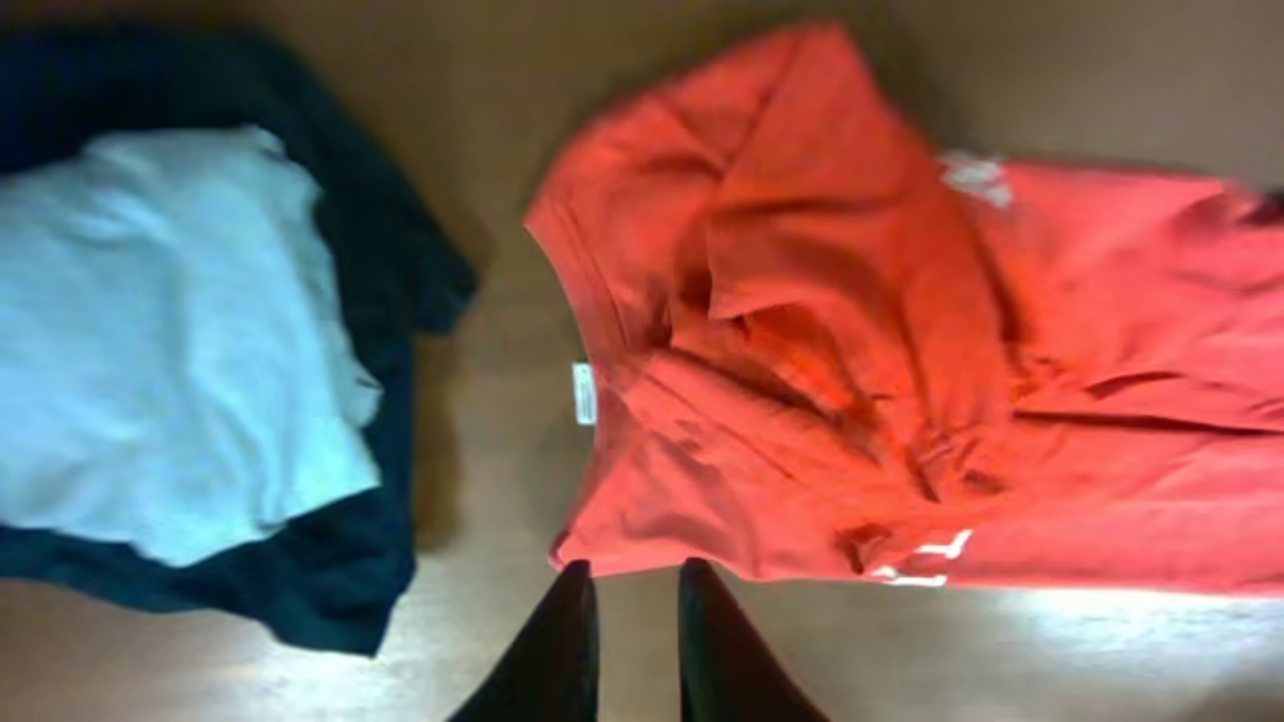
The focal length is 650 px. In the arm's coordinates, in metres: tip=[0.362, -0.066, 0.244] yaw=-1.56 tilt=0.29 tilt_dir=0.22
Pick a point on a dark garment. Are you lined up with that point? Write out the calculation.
Dark garment: pixel (95, 81)
Going straight down, the gripper lands at: (670, 350)
Error right in the image ≈ -0.261 m
Error up in the image ≈ 0.120 m
Image right, in the arm's axes = (cos(yaw), sin(yaw)) = (cos(-1.56), sin(-1.56)) = (0.011, -1.000)
Image up, in the arm's axes = (-sin(yaw), cos(yaw)) = (1.000, 0.011)
Move = error right × image right + error up × image up = -0.261 × (0.011, -1.000) + 0.120 × (1.000, 0.011) = (0.117, 0.262) m
Target = tip + move = (0.362, -0.066) + (0.117, 0.262) = (0.479, 0.196) m
Distance to move = √(0.117² + 0.262²) = 0.287 m
Lined up (within 0.02 m)? 0.287 ≥ 0.02, so no
